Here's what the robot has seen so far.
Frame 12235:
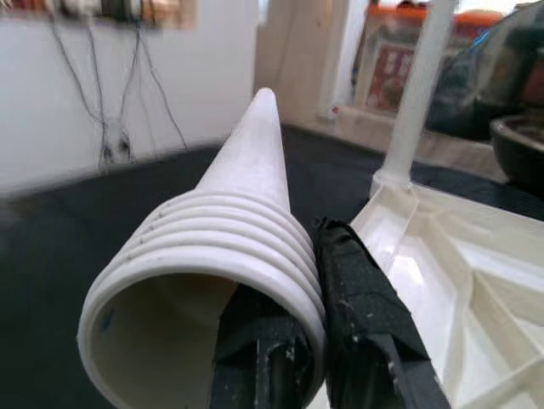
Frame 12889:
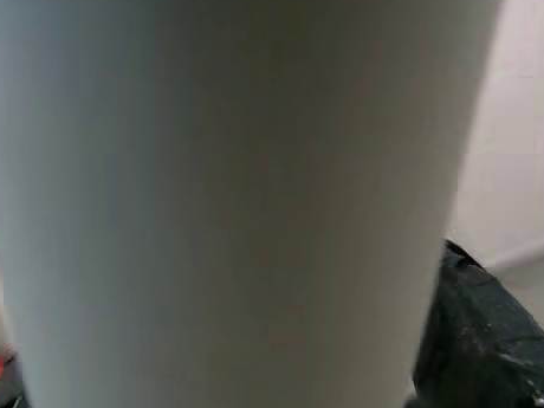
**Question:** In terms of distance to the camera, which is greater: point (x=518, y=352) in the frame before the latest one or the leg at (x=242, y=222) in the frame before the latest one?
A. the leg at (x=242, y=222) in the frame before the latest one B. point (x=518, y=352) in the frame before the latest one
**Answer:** B

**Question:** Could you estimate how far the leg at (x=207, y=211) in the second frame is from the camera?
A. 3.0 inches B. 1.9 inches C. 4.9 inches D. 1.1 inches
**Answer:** B

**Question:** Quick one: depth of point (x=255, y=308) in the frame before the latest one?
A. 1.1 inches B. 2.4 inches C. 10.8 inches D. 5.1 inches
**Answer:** B

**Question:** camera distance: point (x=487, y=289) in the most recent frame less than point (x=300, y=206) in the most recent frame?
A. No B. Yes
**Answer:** A

